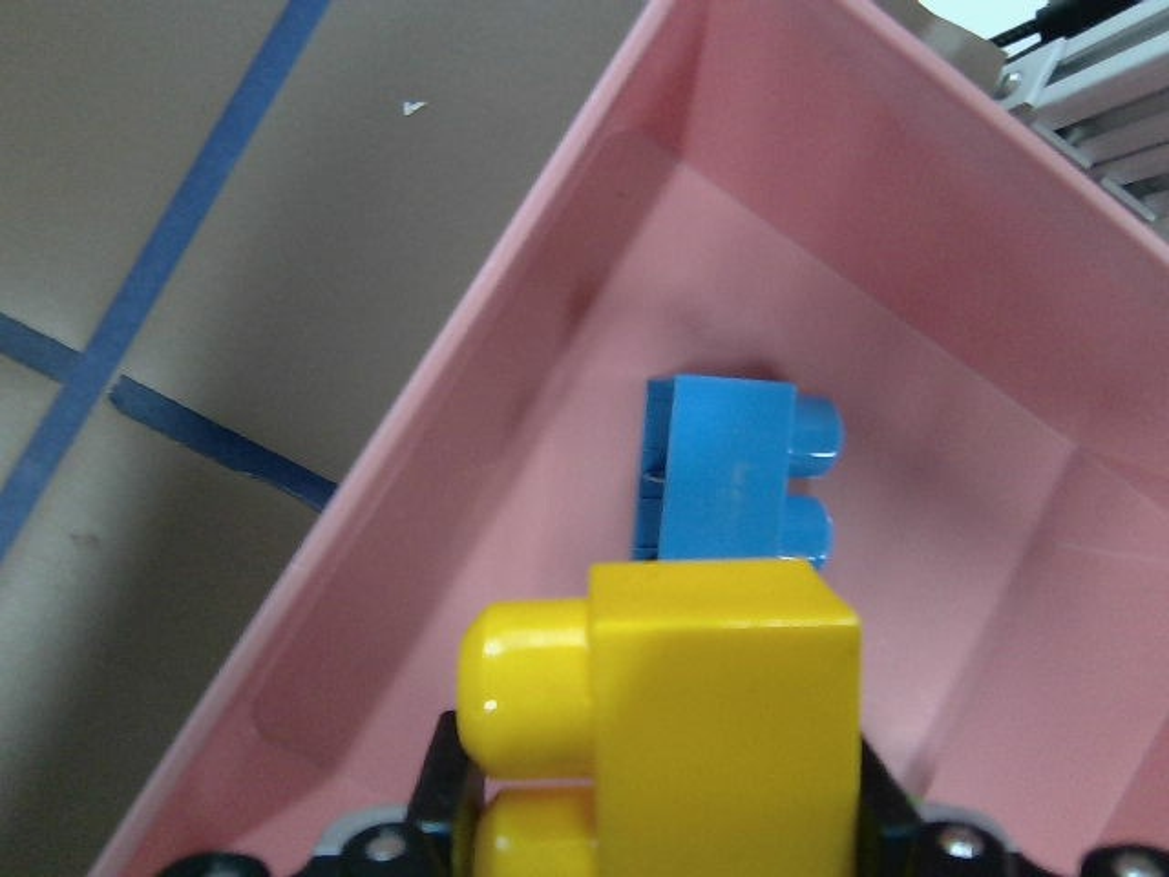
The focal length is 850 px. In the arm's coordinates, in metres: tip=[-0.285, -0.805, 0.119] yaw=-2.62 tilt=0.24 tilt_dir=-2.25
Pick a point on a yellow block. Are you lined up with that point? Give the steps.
Yellow block: at (704, 724)
Spot straight below the gripper: (655, 745)
Error right in the image ≈ -0.005 m, ignoring height (the point only appears right of the landing spot because of the viewpoint)
Error up in the image ≈ 0.019 m
Image right, in the arm's axes = (cos(yaw), sin(yaw)) = (cos(-2.62), sin(-2.62)) = (-0.867, -0.498)
Image up, in the arm's axes = (-sin(yaw), cos(yaw)) = (0.498, -0.867)
Move = error right × image right + error up × image up = -0.005 × (-0.867, -0.498) + 0.019 × (0.498, -0.867) = (0.014, -0.014) m
New position = tip + move = (-0.285, -0.805) + (0.014, -0.014) = (-0.271, -0.819) m
Distance to move = √(0.014² + (-0.014)²) = 0.01980 m
Lined up (within 0.02 m)? 0.01980 < 0.02, so yes
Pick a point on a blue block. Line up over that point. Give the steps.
Blue block: at (731, 464)
Spot straight below the gripper: (655, 745)
Error right in the image ≈ 0.048 m
Error up in the image ≈ 0.048 m
Image right, in the arm's axes = (cos(yaw), sin(yaw)) = (cos(-2.62), sin(-2.62)) = (-0.867, -0.498)
Image up, in the arm's axes = (-sin(yaw), cos(yaw)) = (0.498, -0.867)
Move = error right × image right + error up × image up = 0.048 × (-0.867, -0.498) + 0.048 × (0.498, -0.867) = (-0.018, -0.066) m
New position = tip + move = (-0.285, -0.805) + (-0.018, -0.066) = (-0.303, -0.871) m
Distance to move = √((-0.018)² + (-0.066)²) = 0.068 m
Lined up to begin with (within 0.02 m)? 0.068 ≥ 0.02, so no
